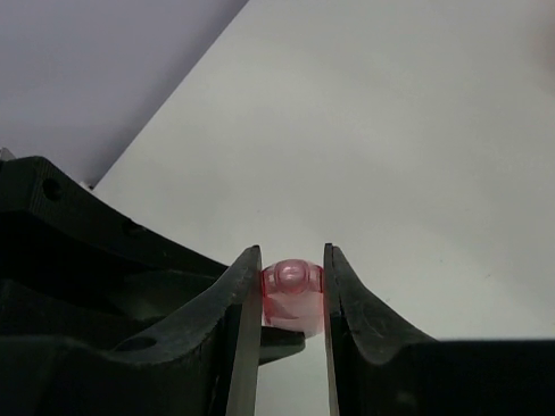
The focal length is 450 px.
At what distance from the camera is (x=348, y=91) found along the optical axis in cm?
44.0

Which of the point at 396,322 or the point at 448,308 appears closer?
the point at 396,322

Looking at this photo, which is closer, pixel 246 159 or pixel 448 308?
pixel 448 308

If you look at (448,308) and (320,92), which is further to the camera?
(320,92)

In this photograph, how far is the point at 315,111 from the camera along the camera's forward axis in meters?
0.456

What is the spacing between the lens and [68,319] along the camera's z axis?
131mm

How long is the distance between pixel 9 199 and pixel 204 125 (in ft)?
1.402

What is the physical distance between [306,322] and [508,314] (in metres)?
0.194

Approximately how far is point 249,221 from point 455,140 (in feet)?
0.690

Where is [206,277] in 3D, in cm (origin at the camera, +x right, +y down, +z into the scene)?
(-2.7, 2.6, 17.2)

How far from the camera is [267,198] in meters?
0.454

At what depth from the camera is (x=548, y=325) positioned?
0.284m

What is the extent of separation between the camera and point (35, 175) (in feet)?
0.451

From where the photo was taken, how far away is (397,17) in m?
0.436

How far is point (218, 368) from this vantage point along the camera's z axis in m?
0.080

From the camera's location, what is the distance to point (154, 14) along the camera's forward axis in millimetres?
589

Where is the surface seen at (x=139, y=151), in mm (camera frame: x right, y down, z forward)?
(-179, -74, 599)

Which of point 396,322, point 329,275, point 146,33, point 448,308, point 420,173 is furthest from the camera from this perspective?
point 146,33

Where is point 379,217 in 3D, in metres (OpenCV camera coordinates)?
(0.087, 0.008, 0.378)

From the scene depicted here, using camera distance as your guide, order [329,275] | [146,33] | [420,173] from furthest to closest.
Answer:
[146,33] → [420,173] → [329,275]

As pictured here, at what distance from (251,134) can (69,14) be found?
0.264 metres

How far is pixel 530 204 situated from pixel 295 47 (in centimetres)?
30.7

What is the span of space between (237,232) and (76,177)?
12.91 inches
